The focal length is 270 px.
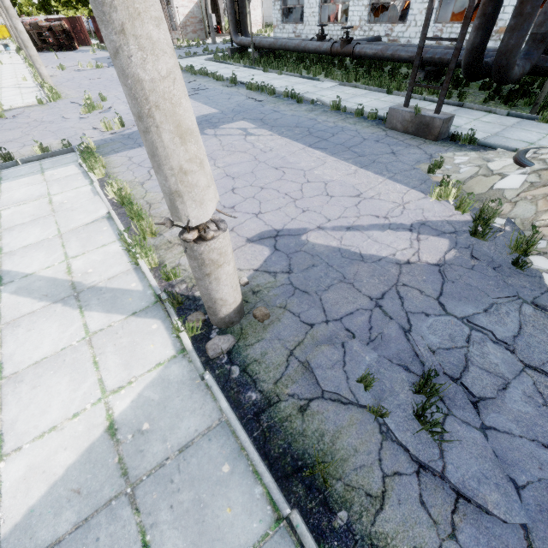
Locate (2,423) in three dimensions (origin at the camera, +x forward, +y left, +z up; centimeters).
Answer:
(294, 291, -160)

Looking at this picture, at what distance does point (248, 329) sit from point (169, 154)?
2.26 metres

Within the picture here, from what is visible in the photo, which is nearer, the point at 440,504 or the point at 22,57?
the point at 440,504

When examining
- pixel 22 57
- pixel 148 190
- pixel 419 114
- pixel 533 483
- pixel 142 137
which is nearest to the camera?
pixel 142 137

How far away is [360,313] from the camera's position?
3711mm

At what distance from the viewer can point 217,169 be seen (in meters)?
7.22

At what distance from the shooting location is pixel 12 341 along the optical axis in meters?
3.69

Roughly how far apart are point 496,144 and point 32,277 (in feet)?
35.2

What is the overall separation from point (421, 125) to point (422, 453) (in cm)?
852

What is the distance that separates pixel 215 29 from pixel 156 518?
61.3m

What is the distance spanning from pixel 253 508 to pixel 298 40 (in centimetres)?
2232

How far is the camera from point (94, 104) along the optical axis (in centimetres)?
1327

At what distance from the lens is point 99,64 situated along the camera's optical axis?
2192 centimetres

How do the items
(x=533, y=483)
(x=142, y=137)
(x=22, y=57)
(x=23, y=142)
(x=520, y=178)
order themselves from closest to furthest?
(x=142, y=137) → (x=533, y=483) → (x=520, y=178) → (x=23, y=142) → (x=22, y=57)

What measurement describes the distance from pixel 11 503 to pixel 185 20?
47.2 metres

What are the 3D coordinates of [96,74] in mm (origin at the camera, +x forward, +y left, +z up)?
(20188, 13090, 14731)

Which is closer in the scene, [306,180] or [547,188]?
[547,188]

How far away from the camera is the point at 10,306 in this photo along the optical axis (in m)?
4.13

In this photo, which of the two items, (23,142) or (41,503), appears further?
(23,142)

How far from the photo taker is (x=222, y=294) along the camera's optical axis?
127 inches

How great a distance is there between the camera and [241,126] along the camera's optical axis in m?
9.72

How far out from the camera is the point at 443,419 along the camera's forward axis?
8.94 feet

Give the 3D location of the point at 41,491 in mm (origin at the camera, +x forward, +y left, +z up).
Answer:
(2498, 2119, -1979)
